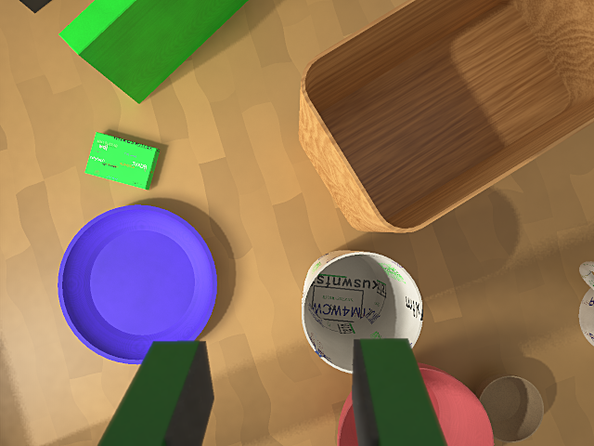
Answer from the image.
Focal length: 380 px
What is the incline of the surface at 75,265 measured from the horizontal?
Around 31 deg.

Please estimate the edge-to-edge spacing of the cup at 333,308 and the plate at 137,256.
Around 0.093 m.

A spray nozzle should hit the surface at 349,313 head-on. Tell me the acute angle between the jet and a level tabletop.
Around 90 deg.

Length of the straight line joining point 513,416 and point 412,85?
Around 0.384 m.

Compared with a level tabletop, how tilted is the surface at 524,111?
Around 0 deg.

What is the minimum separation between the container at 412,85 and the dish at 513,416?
Around 0.195 m.

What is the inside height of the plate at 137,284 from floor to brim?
Around 0.014 m.

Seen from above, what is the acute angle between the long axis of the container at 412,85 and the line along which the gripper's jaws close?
Around 30 deg.

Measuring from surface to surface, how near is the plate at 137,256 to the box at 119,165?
Around 0.019 m.

